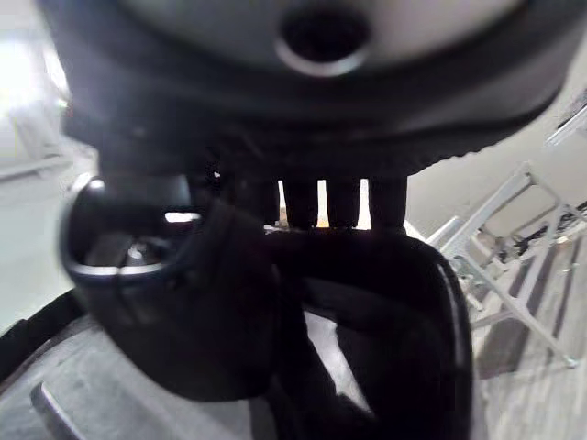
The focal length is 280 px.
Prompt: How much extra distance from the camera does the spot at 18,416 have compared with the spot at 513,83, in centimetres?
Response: 7.7 cm

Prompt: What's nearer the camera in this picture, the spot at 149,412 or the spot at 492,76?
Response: The spot at 492,76

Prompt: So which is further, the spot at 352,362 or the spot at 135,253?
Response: The spot at 352,362

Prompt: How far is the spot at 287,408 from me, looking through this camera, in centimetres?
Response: 6.5 cm

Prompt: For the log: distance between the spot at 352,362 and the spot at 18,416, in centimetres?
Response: 15.6 cm

